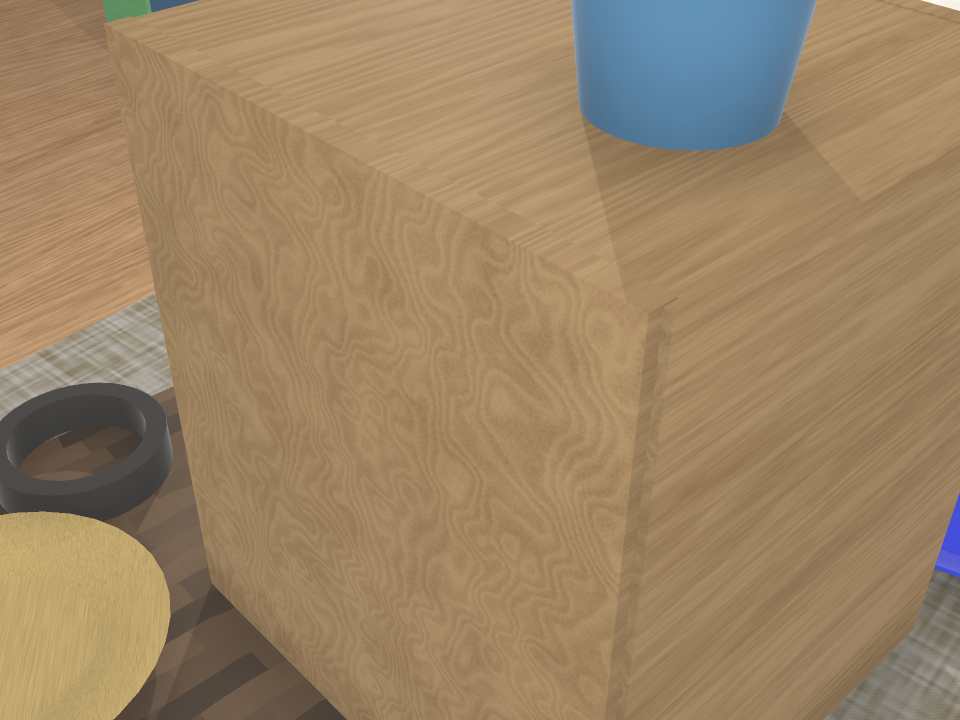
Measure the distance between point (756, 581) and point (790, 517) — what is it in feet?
0.081

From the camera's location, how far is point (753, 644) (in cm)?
41.3

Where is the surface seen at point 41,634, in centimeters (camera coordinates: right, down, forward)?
(-21.4, 13.4, 56.2)

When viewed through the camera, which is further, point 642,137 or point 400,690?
point 400,690

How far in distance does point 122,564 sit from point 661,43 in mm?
405

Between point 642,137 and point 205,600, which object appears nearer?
point 642,137

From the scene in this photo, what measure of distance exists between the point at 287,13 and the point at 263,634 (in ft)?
0.981

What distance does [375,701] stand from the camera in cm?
49.3

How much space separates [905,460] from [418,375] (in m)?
0.204

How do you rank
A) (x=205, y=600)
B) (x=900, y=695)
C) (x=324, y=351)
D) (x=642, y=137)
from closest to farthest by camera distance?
(x=642, y=137) < (x=324, y=351) < (x=900, y=695) < (x=205, y=600)

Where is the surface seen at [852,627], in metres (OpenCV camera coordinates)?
(0.159, 0.115, 0.494)

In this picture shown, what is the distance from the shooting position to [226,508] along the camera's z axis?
53.3 cm

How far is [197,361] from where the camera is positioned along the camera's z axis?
0.486 meters

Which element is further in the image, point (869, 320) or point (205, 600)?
point (205, 600)

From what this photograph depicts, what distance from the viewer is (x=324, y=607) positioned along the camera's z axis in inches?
19.39

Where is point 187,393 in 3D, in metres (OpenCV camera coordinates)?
(-0.129, 0.015, 0.510)

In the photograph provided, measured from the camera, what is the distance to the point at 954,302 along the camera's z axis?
0.401m

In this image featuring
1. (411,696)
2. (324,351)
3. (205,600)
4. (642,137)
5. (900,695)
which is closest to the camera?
(642,137)

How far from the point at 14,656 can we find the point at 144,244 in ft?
5.449

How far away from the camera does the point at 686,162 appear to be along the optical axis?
333 mm

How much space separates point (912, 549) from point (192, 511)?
0.373 m

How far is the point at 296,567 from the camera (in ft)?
1.633

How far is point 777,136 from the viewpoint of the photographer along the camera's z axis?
0.347m
